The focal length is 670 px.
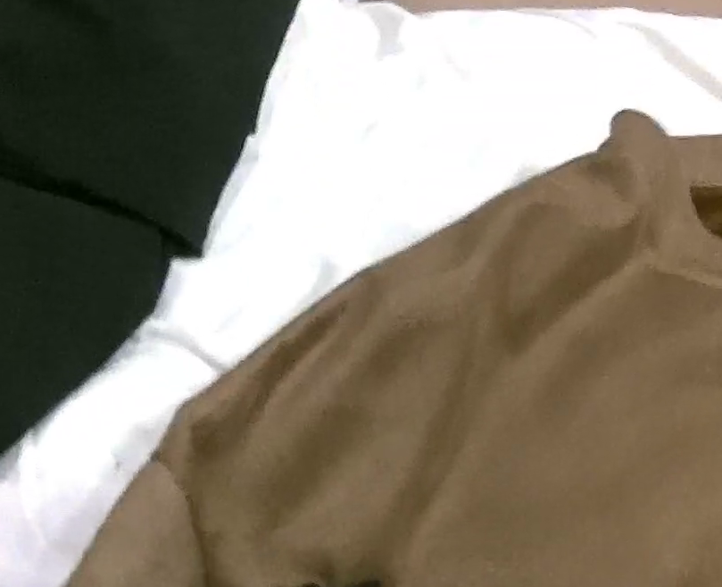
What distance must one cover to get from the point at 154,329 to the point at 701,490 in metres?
0.157

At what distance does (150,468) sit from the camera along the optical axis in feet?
0.471

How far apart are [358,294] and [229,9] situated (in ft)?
0.385

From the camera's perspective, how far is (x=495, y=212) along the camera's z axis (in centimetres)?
18.5

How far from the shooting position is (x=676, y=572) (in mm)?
135

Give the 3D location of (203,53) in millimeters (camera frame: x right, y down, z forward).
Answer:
(-50, -81, 205)

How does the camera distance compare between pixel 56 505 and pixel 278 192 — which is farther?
pixel 278 192

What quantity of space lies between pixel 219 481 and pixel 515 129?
6.49 inches

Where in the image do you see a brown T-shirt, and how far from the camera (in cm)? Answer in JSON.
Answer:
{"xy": [651, 387], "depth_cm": 16.5}

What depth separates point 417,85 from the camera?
0.251 meters

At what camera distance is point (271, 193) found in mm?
218

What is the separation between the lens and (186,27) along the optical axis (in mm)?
204

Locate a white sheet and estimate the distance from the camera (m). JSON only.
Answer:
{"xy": [429, 82], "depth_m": 0.253}

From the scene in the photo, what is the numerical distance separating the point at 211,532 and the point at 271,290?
7.8 centimetres

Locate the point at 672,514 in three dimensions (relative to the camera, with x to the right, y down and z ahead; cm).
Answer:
(7.7, 5.1, 14.4)

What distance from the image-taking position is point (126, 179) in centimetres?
19.3

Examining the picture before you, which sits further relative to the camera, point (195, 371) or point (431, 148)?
point (431, 148)

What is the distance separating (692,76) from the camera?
0.845 ft
